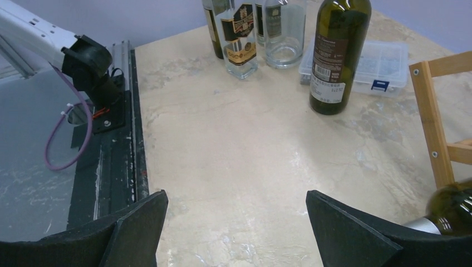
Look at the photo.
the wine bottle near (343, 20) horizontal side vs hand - right
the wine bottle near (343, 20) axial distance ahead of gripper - 0.267 metres
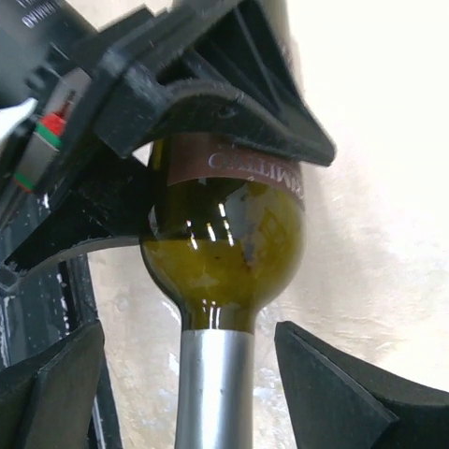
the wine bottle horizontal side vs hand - right
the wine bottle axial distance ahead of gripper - 0.023 metres
